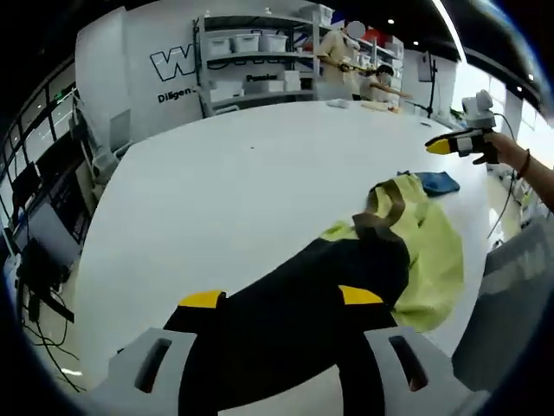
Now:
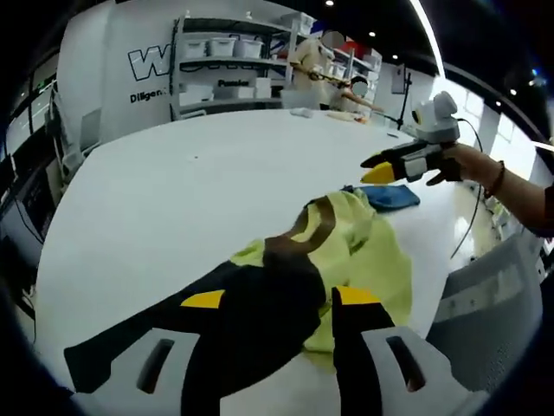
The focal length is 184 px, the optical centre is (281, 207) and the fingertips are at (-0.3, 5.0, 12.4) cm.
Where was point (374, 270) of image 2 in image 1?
[432, 246]
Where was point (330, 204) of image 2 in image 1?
[396, 186]
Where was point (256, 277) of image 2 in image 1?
[350, 251]
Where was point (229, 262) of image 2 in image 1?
[320, 239]
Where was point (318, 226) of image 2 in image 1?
[391, 205]
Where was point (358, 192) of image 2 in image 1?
[414, 177]
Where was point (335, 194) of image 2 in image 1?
[398, 178]
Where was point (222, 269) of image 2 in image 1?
[313, 247]
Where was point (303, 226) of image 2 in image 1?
[374, 207]
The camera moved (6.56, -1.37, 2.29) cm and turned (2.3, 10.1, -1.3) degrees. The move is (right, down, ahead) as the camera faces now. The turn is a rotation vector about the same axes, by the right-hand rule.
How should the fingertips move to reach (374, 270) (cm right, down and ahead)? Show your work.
Same point in image 1: (432, 246)
Lens distortion: too large to triangulate
Depth by eye ≈ 21.2 cm
Right of the camera ≈ 12.4 cm
Down from the camera ≈ 8.4 cm
Offset = (right, down, depth) − fingertips = (12.4, 8.4, 21.2) − (-0.3, 5.0, 12.4) = (12.7, 3.4, 8.8) cm
If I closed now, would that point be between the fingertips? no
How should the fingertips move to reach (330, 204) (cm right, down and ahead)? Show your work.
Same point in image 1: (396, 186)
Lens distortion: too large to triangulate
Depth by eye ≈ 24.5 cm
Right of the camera ≈ 6.7 cm
Down from the camera ≈ -0.5 cm
Offset = (right, down, depth) − fingertips = (6.7, -0.5, 24.5) − (-0.3, 5.0, 12.4) = (7.0, -5.5, 12.1) cm
If I closed now, would that point be between the fingertips? no
